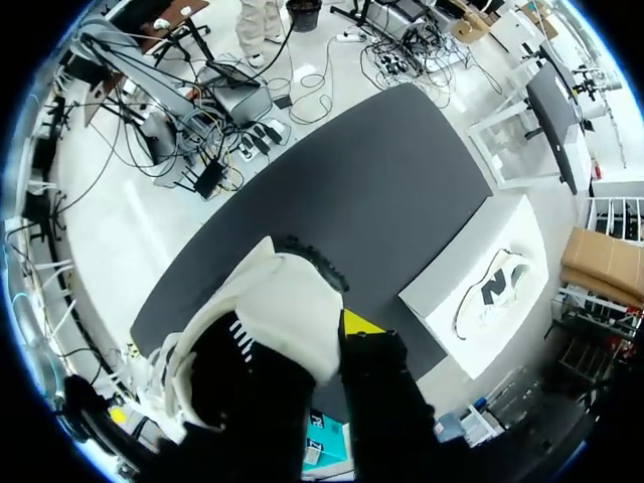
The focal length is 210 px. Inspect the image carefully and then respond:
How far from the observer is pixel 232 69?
2.229 feet

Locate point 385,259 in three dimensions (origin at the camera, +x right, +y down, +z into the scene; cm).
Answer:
(13.0, 4.9, 45.2)

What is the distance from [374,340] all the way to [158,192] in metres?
1.586

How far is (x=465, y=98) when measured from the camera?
118.8cm

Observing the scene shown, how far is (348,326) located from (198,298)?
0.478 metres

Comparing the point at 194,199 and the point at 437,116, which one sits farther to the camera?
the point at 194,199

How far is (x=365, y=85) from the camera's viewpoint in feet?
3.746

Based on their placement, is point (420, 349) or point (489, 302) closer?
point (489, 302)

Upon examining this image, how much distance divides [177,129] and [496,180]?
2.178m

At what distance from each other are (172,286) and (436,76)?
2.011m

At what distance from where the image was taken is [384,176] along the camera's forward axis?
1.439 feet

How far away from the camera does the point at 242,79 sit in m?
0.687

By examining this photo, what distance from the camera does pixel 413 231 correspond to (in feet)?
1.480

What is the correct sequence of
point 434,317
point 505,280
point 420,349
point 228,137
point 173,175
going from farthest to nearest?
point 228,137 → point 173,175 → point 420,349 → point 505,280 → point 434,317

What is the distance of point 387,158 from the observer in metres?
0.436

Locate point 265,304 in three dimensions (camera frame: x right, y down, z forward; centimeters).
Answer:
(-2.6, 2.8, 8.3)

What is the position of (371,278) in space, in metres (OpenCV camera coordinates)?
(0.099, 0.091, 0.453)

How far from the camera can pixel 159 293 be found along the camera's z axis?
42.7cm

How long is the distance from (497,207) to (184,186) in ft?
4.437

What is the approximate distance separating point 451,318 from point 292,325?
0.561 metres

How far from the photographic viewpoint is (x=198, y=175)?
1009mm

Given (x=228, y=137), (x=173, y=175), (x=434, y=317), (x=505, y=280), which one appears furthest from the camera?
(x=228, y=137)

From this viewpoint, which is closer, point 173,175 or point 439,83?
point 173,175
